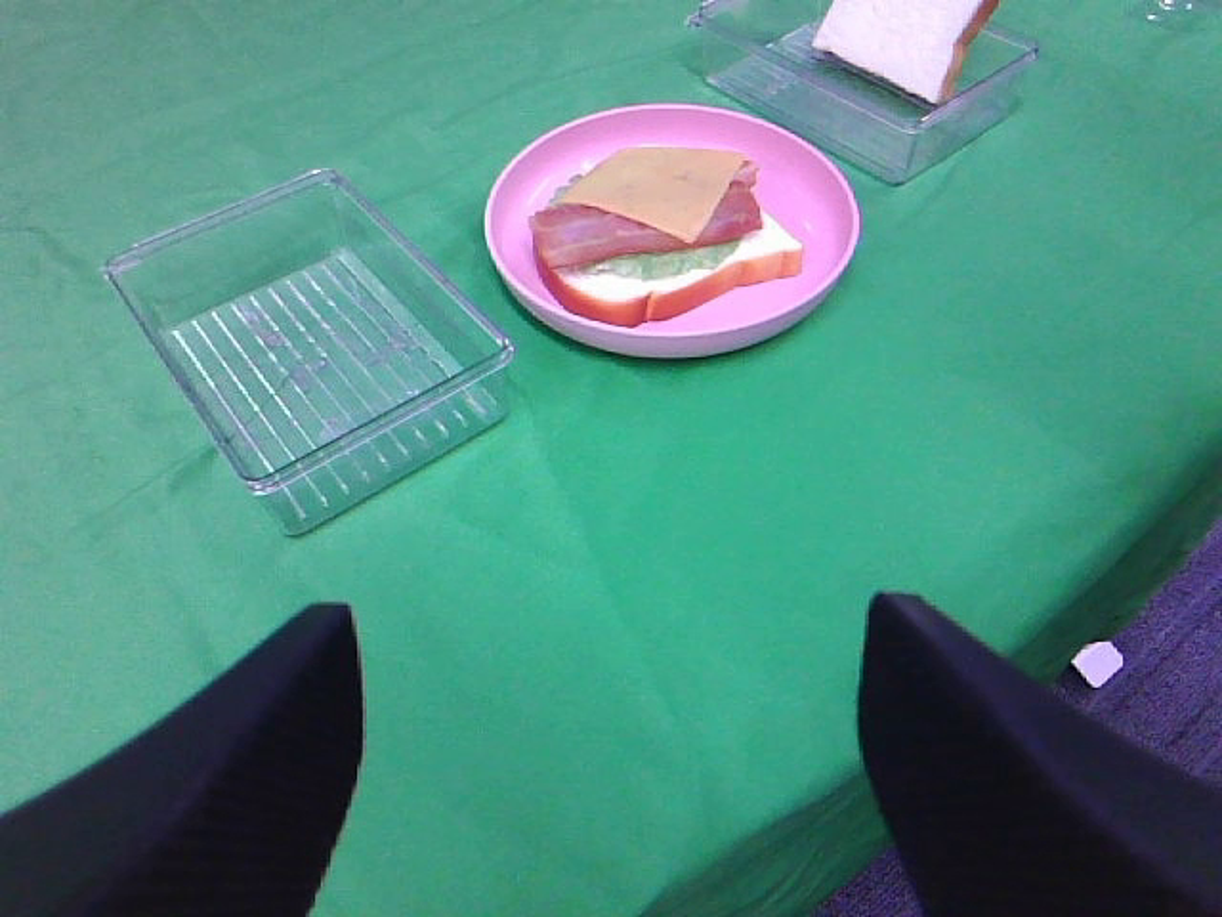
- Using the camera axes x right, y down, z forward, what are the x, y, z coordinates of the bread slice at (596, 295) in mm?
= (-6, -65, 501)
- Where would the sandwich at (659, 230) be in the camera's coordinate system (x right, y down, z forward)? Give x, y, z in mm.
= (29, -102, 517)
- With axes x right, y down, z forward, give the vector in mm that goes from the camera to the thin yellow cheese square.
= (35, -130, 541)
